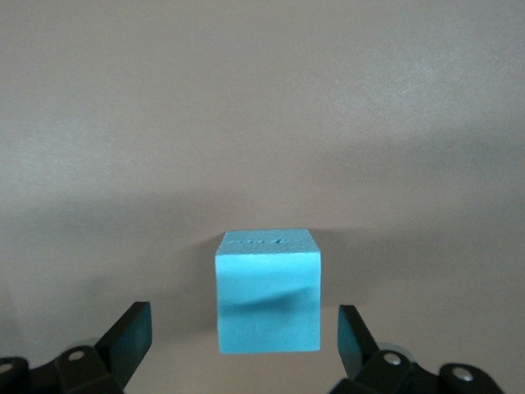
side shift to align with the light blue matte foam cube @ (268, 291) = Right 12 mm.
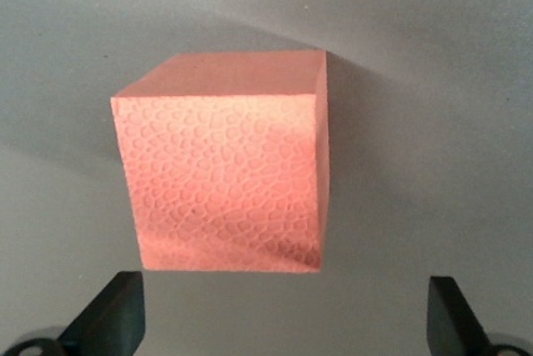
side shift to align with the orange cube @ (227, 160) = Left 16 mm.
